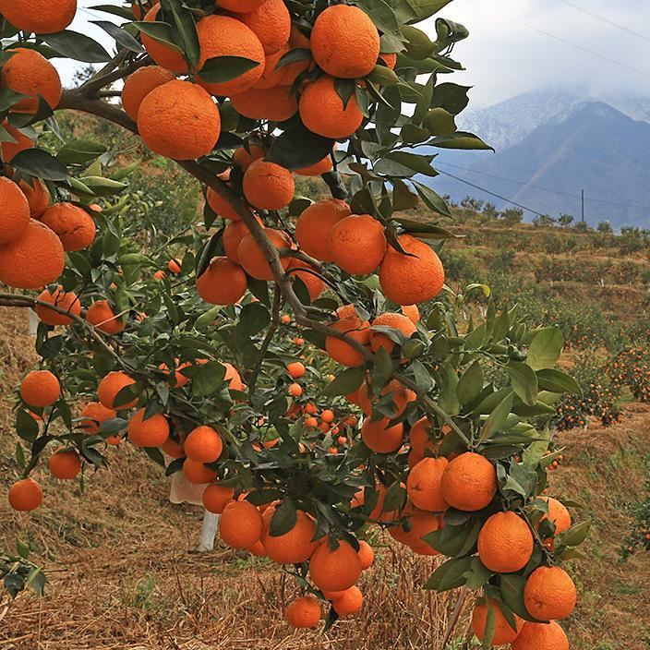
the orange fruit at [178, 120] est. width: 7.5 cm
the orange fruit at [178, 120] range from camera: 97.2 cm
